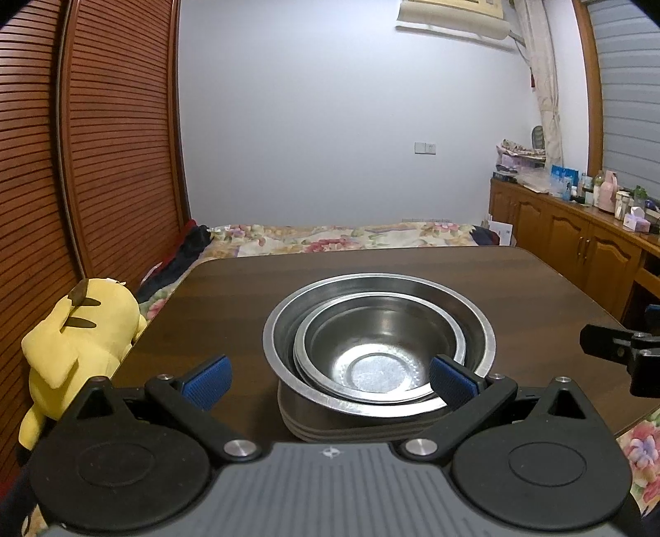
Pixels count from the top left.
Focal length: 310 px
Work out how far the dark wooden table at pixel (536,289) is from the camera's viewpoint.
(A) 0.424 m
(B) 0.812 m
(A) 0.424 m
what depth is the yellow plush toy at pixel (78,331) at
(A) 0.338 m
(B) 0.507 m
(B) 0.507 m
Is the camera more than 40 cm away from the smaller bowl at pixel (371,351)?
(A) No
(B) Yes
(A) No
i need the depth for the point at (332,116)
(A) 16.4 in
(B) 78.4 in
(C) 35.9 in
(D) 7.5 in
(B) 78.4 in
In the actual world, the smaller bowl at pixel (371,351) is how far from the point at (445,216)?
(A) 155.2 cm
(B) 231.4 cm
(B) 231.4 cm
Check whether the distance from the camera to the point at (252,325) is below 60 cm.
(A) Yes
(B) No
(A) Yes
